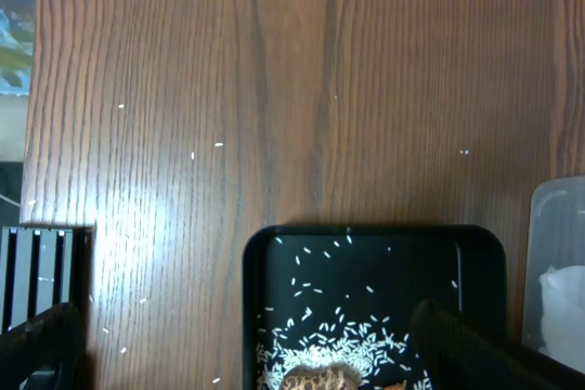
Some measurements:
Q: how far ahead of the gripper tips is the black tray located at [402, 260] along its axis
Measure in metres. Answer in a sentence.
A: Projected onto the approach axis, the distance from the fingertips to the black tray located at [402, 260] comes to 0.164 m.
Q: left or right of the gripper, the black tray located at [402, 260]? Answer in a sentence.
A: Measured against the claw, the black tray located at [402, 260] lies right.
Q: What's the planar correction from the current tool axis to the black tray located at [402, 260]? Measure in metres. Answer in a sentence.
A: The alignment correction needed for the black tray located at [402, 260] in the gripper frame is 0.127 m right and 0.101 m down.
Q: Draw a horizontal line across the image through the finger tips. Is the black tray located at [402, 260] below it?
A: No.
